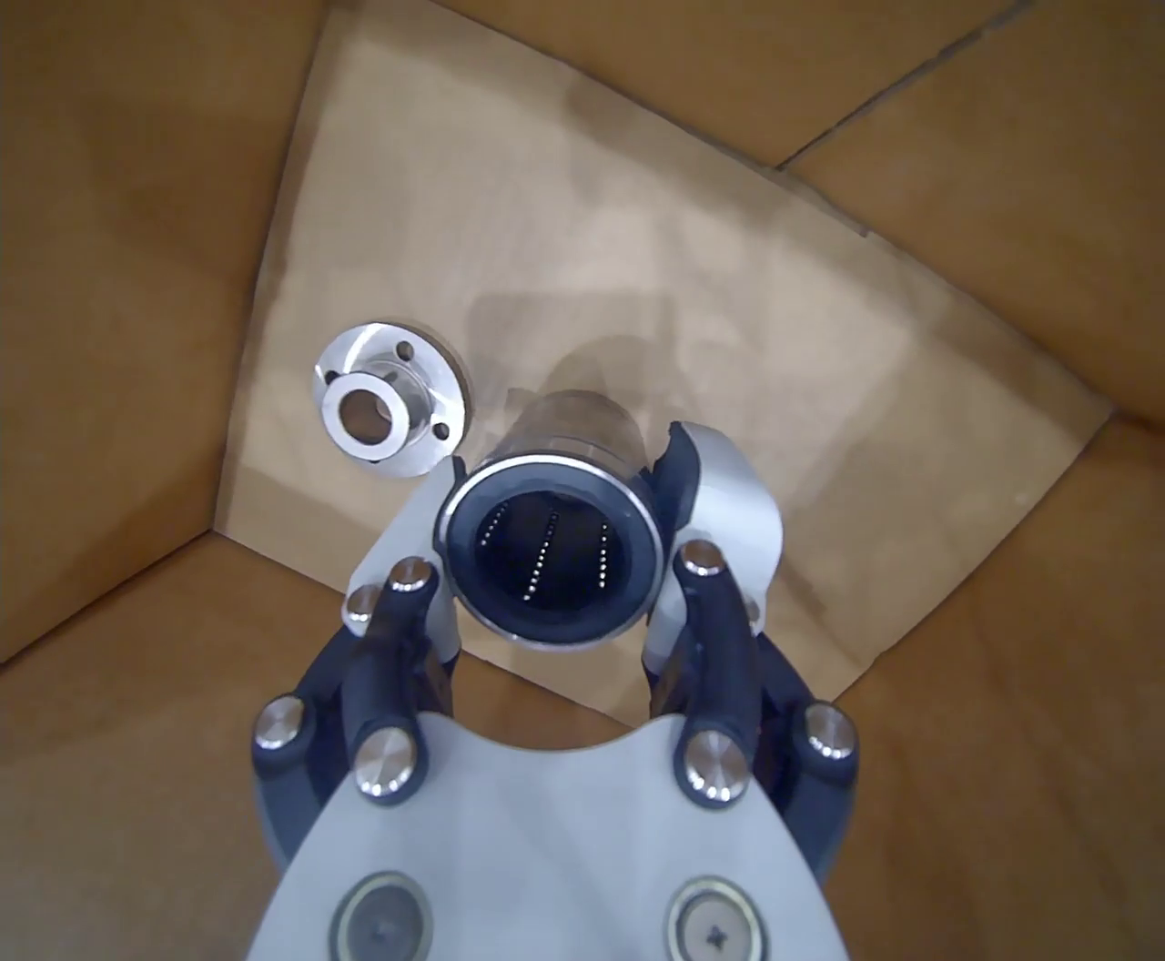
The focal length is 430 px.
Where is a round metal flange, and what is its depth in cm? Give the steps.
Position in the image: (390, 395)
Edge pixels: (340, 448), (440, 348)
Apparent span = √((440 − 340)² + (448 − 348)²) = 141 px
Actual span ≈ 4.8 cm
Depth = focal length × actual span / apparent span = 430 × 4.8 / 141 = 14.6 cm
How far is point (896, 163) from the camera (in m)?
0.085
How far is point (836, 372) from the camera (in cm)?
14.0
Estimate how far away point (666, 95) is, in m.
0.108
